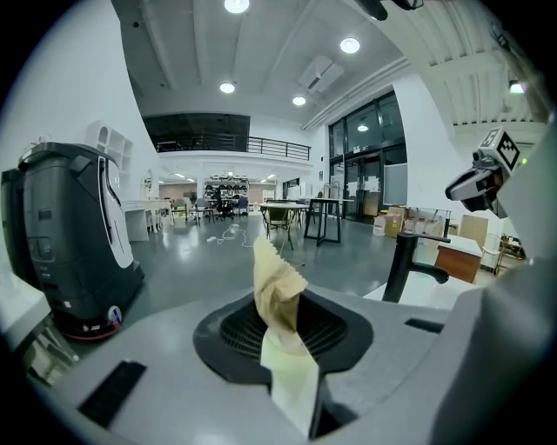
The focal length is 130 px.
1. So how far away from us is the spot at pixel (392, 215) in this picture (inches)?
100.0
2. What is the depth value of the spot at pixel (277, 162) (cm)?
585.0
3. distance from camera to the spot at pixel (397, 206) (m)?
2.826
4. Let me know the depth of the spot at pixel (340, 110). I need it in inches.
167.1
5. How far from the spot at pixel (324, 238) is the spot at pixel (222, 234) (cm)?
205.7
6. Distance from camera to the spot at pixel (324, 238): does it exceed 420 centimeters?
no
